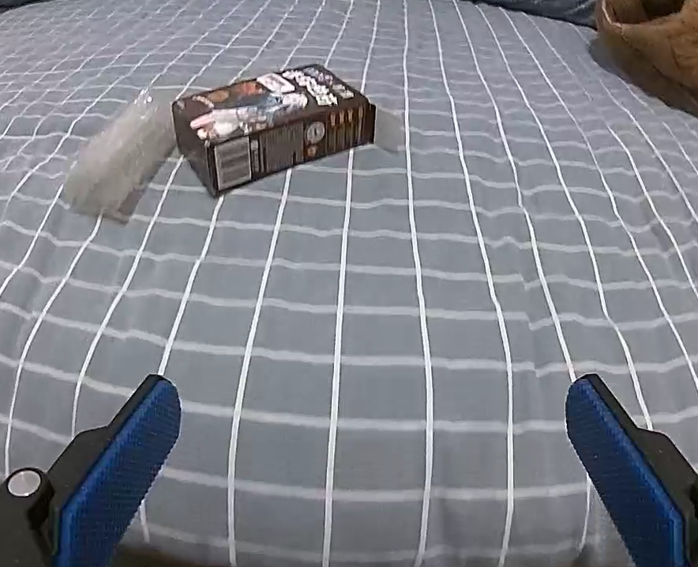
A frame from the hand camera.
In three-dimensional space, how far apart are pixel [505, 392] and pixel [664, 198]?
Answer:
29.3 centimeters.
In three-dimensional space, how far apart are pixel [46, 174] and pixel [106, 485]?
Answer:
39.4 centimeters.
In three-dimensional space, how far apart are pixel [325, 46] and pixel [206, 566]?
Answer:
60.8 centimeters.
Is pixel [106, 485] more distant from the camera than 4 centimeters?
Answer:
Yes.
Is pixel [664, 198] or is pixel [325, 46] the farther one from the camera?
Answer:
Pixel [325, 46].
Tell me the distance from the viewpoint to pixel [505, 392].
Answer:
25.8 centimeters.
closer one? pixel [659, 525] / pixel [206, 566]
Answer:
Pixel [659, 525].
